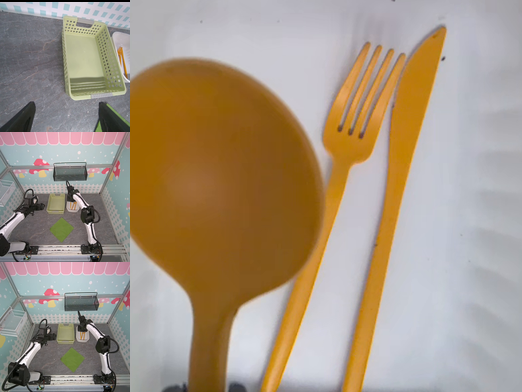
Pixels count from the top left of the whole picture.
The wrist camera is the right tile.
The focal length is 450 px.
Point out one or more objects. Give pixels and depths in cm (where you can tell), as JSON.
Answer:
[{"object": "fork", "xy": [347, 146], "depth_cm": 20.7}, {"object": "spoon", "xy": [209, 188]}]

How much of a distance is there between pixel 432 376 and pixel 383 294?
4.1 centimetres

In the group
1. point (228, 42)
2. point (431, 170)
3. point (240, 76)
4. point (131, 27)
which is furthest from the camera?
point (431, 170)

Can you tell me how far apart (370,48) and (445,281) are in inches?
4.02

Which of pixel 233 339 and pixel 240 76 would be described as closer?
pixel 240 76

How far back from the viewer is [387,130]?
0.21 meters

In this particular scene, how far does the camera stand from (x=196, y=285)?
81 mm

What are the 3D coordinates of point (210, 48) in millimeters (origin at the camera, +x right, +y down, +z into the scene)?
(-52, -62, 193)

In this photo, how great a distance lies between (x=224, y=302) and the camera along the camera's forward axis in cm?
8.2

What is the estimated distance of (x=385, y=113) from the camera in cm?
21.2

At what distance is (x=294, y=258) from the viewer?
7.8 cm

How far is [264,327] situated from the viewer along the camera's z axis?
0.700 ft

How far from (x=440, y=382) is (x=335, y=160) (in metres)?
0.10

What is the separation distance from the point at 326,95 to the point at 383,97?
24mm

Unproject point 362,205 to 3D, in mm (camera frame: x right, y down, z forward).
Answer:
(13, 3, 214)

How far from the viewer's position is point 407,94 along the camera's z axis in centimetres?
21.0

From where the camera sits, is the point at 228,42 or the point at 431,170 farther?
the point at 431,170

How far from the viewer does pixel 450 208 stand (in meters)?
0.22
